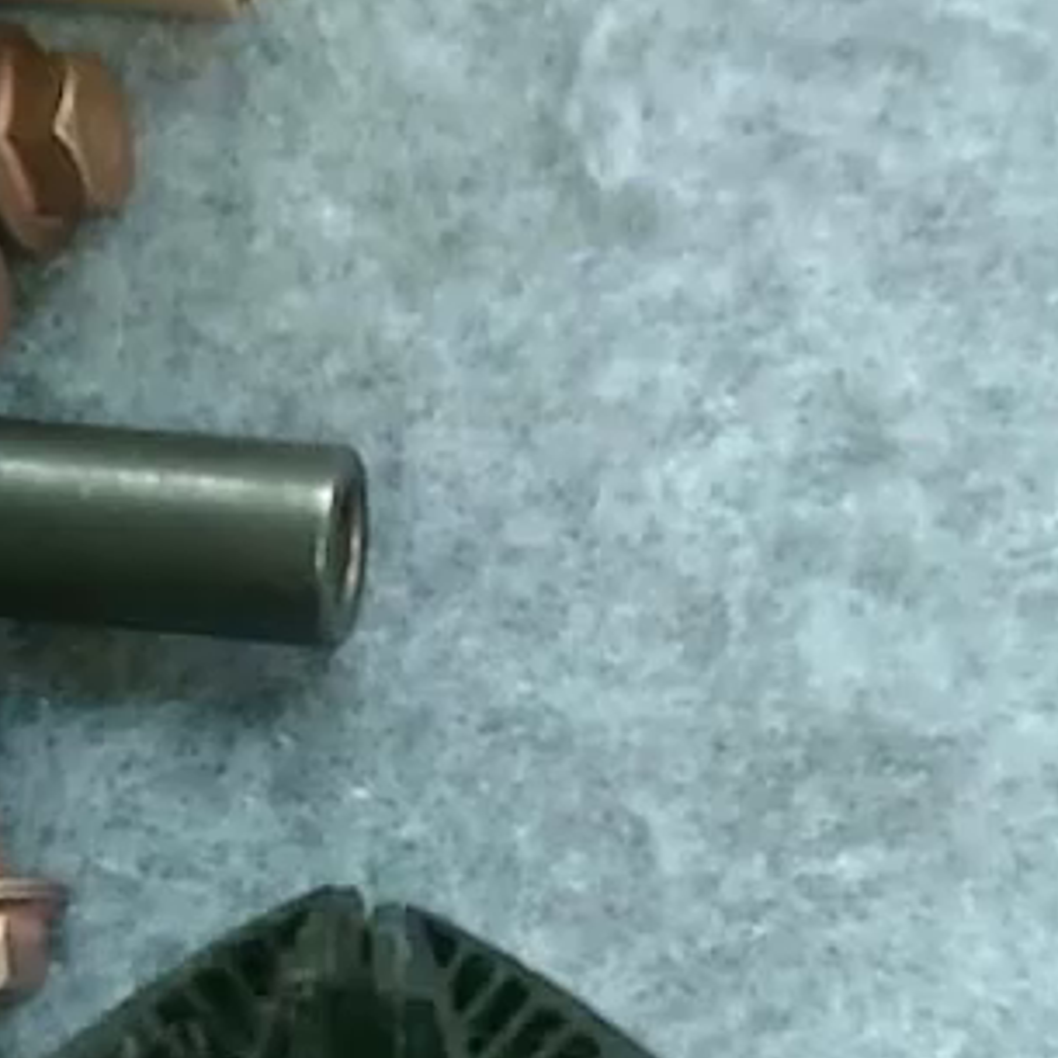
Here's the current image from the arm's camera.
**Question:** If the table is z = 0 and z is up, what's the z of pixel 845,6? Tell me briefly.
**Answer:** Pixel 845,6 is 0.000 m above the table.

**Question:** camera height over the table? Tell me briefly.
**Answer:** The camera is 0.142 m above the table.

